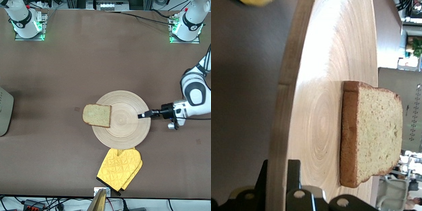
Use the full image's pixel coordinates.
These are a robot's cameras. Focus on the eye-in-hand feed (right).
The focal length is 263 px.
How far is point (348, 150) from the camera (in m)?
0.280
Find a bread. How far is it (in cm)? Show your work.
Position in the image: (370, 134)
Endpoints: (369, 178), (373, 86)
Size in the image = √((373 − 369)² + (178 − 86)²) = 92 px
Physical size ≈ 10.5 cm
Distance = focal length × physical size / size in the image = 263 × 10.5 / 92 = 30.0 cm
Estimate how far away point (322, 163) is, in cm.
23.6
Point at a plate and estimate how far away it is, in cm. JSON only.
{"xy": [329, 46], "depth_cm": 23.9}
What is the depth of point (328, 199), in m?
0.239
